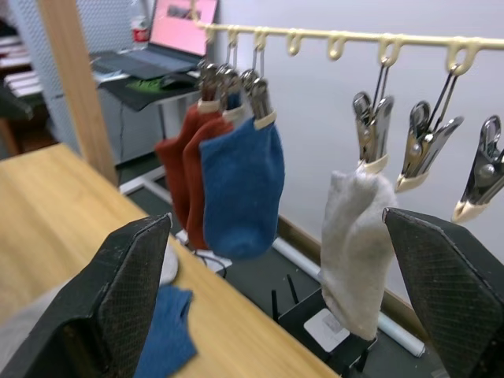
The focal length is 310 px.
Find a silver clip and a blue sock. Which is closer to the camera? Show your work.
Silver clip: pixel (426, 141), depth ≈ 21.0 cm
Blue sock: pixel (242, 161), depth ≈ 32.2 cm
Compare the depths: 21.0 < 32.2
Closer: silver clip
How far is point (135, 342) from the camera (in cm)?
7.4
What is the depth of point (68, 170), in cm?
52.0
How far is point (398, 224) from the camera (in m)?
0.098
